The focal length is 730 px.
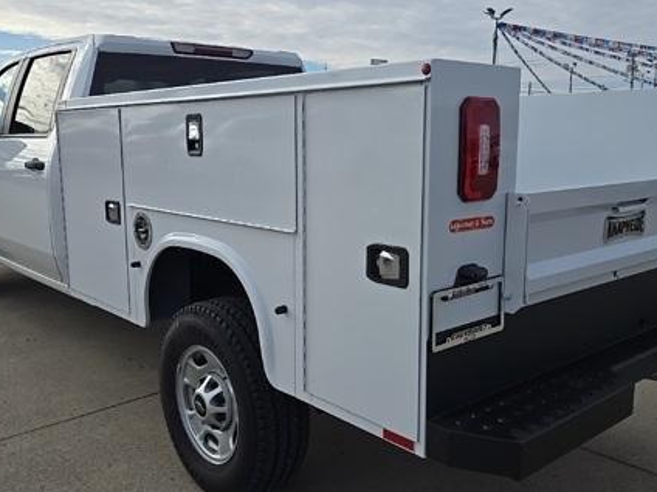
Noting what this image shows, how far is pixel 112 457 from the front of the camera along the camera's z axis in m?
3.58

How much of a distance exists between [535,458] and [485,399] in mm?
275

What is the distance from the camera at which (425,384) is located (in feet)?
7.18

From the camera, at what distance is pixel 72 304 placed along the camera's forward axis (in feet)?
21.3

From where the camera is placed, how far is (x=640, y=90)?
3.42 meters

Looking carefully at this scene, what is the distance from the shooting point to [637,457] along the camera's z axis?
356 centimetres

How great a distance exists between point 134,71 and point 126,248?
1331 mm

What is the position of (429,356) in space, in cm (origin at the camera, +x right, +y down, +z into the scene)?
(30, 33, 218)

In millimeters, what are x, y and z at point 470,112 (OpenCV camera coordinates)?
(413, -390, 2130)

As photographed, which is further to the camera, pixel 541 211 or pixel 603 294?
pixel 603 294

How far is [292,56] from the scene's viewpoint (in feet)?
17.5

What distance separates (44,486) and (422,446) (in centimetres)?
196

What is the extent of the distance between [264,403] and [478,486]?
115 centimetres

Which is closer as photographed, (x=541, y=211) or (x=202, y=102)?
(x=541, y=211)

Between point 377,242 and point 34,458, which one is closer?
point 377,242

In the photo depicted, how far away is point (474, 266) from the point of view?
2246mm

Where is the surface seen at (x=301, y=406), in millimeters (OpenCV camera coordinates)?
(-107, 635, 2904)

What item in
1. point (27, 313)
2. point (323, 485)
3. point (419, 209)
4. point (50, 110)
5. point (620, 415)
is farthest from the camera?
point (27, 313)

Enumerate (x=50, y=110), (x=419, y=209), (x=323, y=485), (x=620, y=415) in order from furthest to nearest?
(x=50, y=110), (x=323, y=485), (x=620, y=415), (x=419, y=209)

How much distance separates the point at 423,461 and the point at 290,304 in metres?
1.37

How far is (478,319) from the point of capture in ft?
7.56

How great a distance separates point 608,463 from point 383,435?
1.69 meters

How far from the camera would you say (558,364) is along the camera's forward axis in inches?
106
